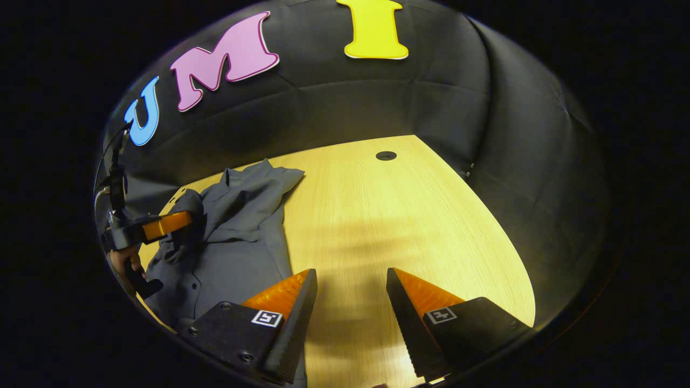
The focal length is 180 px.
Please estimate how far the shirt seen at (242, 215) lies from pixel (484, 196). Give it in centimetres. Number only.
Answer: 69.6
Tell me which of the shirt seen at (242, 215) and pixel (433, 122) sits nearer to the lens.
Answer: shirt seen at (242, 215)
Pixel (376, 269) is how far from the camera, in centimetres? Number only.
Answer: 20.7
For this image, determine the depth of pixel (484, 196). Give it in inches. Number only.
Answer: 17.8
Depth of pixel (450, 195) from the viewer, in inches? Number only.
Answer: 11.4
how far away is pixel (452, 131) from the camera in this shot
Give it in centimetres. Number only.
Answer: 46.5
